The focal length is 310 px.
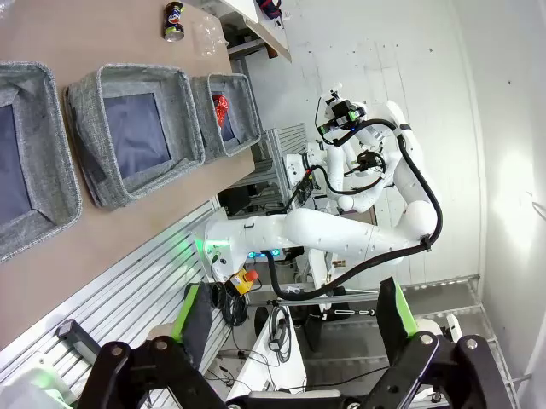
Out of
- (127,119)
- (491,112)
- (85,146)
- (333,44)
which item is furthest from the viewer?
(333,44)

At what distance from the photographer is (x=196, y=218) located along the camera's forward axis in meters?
0.989

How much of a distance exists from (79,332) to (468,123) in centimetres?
388.8

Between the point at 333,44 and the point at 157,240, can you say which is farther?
the point at 333,44

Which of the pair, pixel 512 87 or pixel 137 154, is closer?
pixel 137 154

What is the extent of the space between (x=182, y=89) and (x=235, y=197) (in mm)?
1804

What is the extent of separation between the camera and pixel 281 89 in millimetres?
3608

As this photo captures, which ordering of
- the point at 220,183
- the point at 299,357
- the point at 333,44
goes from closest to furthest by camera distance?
the point at 220,183 → the point at 299,357 → the point at 333,44

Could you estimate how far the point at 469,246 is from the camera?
11.456 feet

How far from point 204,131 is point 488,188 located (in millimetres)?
3529

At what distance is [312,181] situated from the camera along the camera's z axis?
8.459 feet

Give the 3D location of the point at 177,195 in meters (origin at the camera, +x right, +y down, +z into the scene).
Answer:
(-0.223, -0.033, 0.680)

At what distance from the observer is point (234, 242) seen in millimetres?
969

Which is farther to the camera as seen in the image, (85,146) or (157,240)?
(157,240)

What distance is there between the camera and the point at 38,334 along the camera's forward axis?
411 millimetres

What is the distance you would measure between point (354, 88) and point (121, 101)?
331.3 centimetres

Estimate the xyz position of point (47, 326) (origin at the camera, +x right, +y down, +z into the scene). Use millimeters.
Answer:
(-426, 218, 435)

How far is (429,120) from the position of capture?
3197mm

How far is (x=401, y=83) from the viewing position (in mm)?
3167

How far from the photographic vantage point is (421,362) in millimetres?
81

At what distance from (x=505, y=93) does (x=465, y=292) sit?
8.694 ft

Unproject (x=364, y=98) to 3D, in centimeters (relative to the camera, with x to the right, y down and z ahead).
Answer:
(104.0, -130.5, 335.5)

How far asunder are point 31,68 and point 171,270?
665 mm
